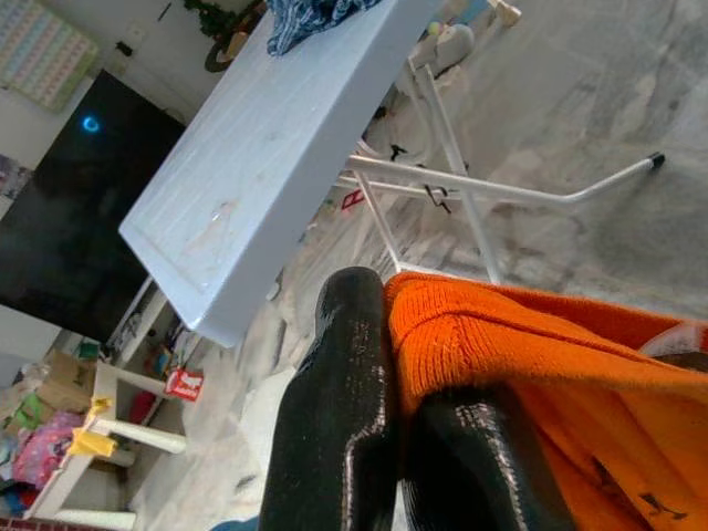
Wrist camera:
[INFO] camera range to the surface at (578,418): 9.4 centimetres
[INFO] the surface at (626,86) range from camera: 106.4 centimetres
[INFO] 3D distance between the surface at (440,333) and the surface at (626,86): 125.6 centimetres
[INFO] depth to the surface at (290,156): 41.9 centimetres
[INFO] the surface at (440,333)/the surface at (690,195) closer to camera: the surface at (440,333)
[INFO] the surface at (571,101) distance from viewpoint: 116.5 centimetres
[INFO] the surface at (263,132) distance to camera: 53.1 centimetres
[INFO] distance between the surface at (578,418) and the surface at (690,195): 95.5 centimetres
